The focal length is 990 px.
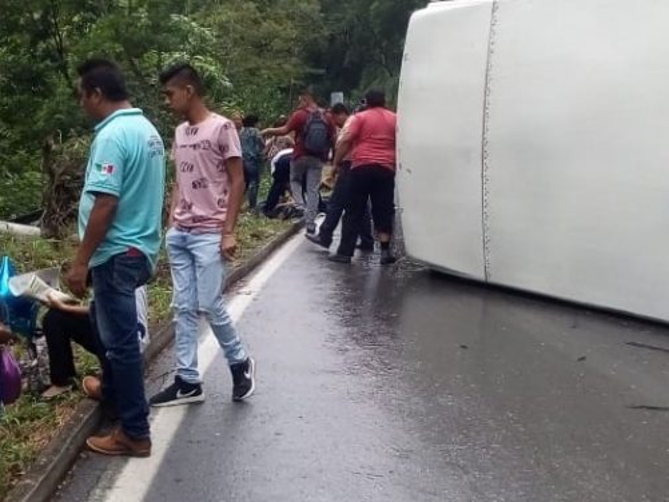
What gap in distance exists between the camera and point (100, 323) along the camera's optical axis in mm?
4716

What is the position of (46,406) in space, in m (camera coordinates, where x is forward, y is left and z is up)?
(5.34, 1.55, -0.84)

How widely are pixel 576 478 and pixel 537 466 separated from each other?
212 millimetres

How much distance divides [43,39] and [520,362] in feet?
37.0

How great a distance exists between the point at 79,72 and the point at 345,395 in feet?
7.88

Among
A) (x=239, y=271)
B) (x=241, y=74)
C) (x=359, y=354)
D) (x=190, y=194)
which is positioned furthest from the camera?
(x=241, y=74)

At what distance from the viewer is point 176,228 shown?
551cm

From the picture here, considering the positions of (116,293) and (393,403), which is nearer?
(116,293)

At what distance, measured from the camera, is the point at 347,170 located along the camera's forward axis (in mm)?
10558

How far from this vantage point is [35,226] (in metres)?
11.6

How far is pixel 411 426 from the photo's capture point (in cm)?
530

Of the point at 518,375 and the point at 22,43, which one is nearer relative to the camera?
the point at 518,375

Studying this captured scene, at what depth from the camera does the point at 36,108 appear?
1566 cm

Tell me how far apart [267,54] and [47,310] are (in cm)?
2596

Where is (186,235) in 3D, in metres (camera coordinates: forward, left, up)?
(5.47, 0.82, 0.08)

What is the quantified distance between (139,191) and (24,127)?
11.9 metres

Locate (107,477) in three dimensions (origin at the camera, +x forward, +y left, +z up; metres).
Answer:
(4.55, 1.04, -1.04)

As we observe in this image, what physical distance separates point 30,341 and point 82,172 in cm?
607

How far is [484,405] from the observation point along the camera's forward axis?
5.69m

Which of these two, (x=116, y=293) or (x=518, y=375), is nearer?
(x=116, y=293)

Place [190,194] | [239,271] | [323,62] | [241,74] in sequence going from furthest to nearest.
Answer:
[323,62]
[241,74]
[239,271]
[190,194]

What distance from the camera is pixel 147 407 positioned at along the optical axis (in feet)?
15.9

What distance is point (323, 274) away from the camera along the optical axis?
10.2 metres
